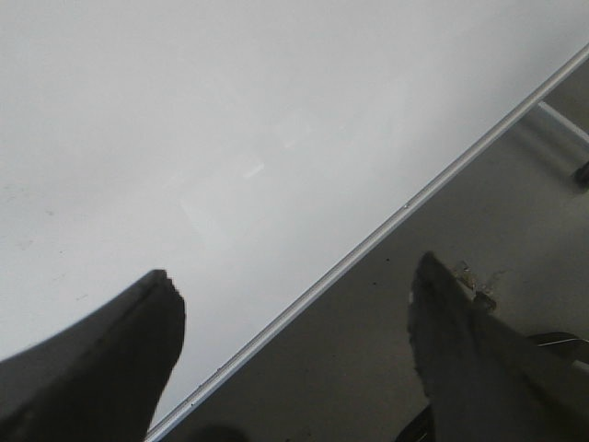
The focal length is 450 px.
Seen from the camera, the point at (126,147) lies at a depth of 290 mm.
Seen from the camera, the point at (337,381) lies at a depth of 1070 mm.
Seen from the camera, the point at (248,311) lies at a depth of 409 mm.
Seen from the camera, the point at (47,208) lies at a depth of 282 mm.
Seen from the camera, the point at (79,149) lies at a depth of 277 mm.
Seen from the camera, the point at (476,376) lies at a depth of 83 mm.
